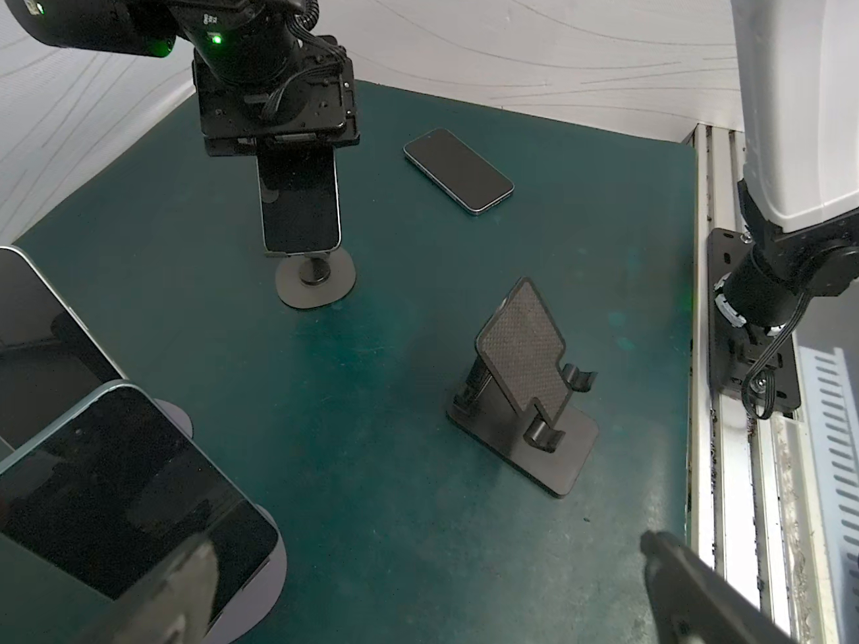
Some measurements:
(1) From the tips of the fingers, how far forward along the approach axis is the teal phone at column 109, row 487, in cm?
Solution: 8.5 cm
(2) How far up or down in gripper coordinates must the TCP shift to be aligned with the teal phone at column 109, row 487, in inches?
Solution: down 2.8 in
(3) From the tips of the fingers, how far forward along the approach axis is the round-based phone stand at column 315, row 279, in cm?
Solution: 35.9 cm
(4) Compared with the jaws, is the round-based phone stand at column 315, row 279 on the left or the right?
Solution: left
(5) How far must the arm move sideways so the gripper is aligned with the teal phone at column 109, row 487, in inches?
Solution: left 5.8 in
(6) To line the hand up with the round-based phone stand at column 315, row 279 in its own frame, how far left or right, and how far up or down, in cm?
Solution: left 11.7 cm; down 9.2 cm
